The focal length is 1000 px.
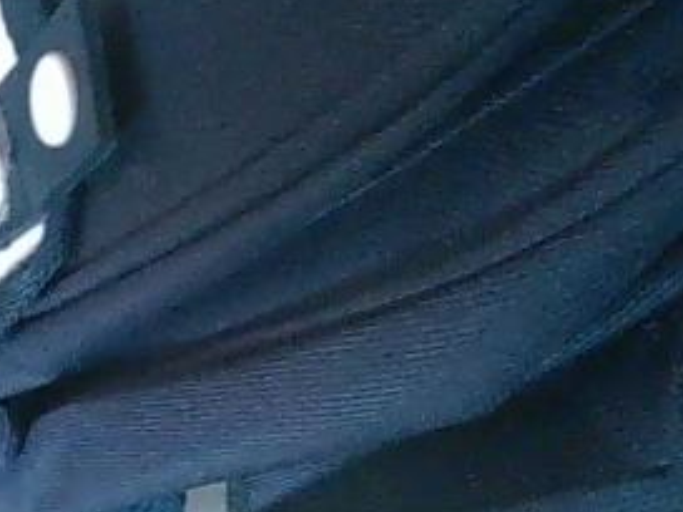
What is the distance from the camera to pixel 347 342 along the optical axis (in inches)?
5.24

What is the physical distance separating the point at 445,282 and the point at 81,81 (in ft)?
0.206

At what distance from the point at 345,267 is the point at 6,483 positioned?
78 mm

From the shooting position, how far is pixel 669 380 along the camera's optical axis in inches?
5.02

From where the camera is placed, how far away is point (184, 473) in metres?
0.149

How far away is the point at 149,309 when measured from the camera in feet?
0.494

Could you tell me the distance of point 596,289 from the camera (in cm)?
12.3

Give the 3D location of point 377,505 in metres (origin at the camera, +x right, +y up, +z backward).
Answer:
(0.005, -0.036, -0.145)

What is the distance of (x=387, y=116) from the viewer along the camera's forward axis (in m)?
0.125

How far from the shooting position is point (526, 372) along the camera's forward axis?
0.128 metres

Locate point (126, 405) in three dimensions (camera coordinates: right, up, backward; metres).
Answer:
(-0.034, -0.024, -0.154)

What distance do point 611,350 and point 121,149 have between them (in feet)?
0.246

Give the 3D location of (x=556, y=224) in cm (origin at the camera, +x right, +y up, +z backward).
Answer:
(2.4, 0.3, -12.1)

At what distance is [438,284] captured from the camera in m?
0.127

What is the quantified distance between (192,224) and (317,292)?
0.80 inches

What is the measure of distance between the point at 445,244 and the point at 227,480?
0.171 ft

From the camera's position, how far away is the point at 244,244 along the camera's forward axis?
13.7 centimetres
